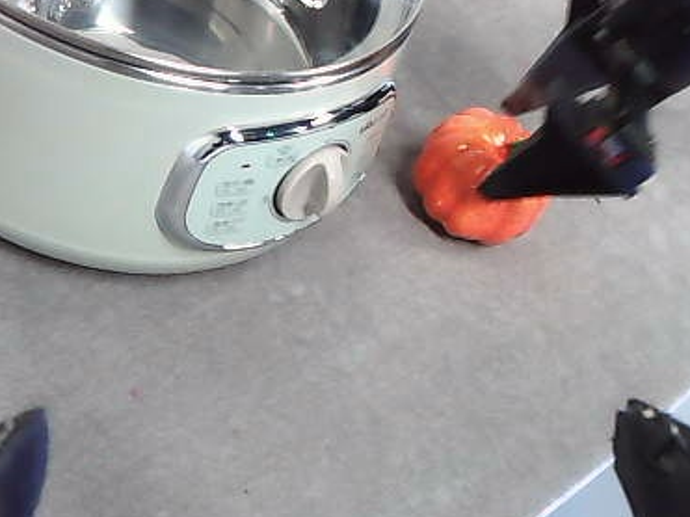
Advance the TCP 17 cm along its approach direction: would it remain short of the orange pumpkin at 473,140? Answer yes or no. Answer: yes
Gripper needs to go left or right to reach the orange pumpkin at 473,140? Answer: right
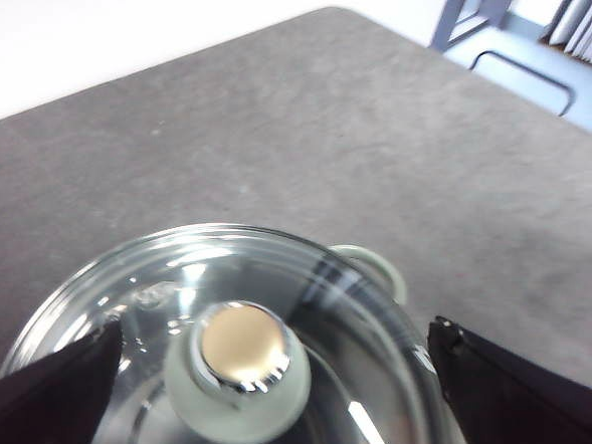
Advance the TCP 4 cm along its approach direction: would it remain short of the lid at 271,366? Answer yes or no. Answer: yes
